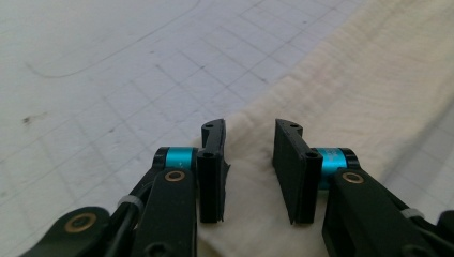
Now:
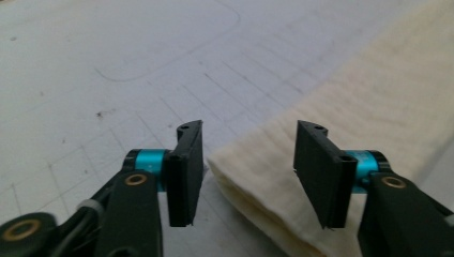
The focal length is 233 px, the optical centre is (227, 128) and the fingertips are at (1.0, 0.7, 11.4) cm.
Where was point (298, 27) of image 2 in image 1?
[266, 5]
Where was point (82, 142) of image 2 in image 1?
[2, 156]
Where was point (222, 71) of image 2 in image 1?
[176, 60]
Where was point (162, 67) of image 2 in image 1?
[107, 59]
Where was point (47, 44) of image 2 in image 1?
out of view
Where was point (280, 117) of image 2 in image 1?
[240, 112]
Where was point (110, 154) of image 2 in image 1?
[37, 170]
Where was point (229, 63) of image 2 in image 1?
[185, 51]
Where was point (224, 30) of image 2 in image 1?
[182, 11]
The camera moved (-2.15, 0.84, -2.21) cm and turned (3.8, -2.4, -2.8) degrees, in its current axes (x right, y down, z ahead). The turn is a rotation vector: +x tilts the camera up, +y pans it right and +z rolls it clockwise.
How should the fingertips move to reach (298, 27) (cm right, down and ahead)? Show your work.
Match in image 1: (266, 5)
Lens distortion: small
Without the rotation = (266, 5) rotated by (-3.8, 2.4, 2.8) degrees = (280, 25)
Parallax in x = 280 − 298 = -18 px
Pixels from centre = 280 − 227 = 53 px
Depth = (focal length × move right − pixels from centre × move ahead) / parallax = (233 × (-2.15) − 53 × (-2.21)) / (-18) = (-500.95 − (-117.13)) / (-18) = -383.82 / (-18) = 21.3 cm
Right of the camera = (x − centre x) × depth / focal length = (298 − 227) × 21.3 / 233 = 6.5 cm
Down from the camera = (y − centre y) × depth / focal length = (27 − 128) × 21.3 / 233 = -9.2 cm
From the fingertips = (right, down, depth) − fingertips = (6.5, -9.2, 21.3) − (1.0, 0.7, 11.4) = (5.5, -9.9, 9.9) cm
Is that point where the fingertips would close? no
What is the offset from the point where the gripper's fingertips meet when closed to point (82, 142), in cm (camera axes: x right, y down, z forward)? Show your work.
Match in image 1: (2, 156)
Lens distortion: small
Without the rotation = (2, 156) rotated by (-3.8, 2.4, 2.8) degrees = (17, 160)
Parallax in x = 17 − 82 = -65 px
Pixels from centre = 17 − 227 = -210 px
Depth = (focal length × move right − pixels from centre × move ahead) / parallax = (233 × (-2.15) − (-210) × (-2.21)) / (-65) = (-500.95 − 464.1) / (-65) = -965.05 / (-65) = 14.8 cm
Right of the camera = (x − centre x) × depth / focal length = (82 − 227) × 14.8 / 233 = -9.2 cm
Down from the camera = (y − centre y) × depth / focal length = (142 − 128) × 14.8 / 233 = 0.9 cm
From the fingertips = (right, down, depth) − fingertips = (-9.2, 0.9, 14.8) − (1.0, 0.7, 11.4) = (-10.2, 0.2, 3.4) cm
Is that point where the fingertips would close? no
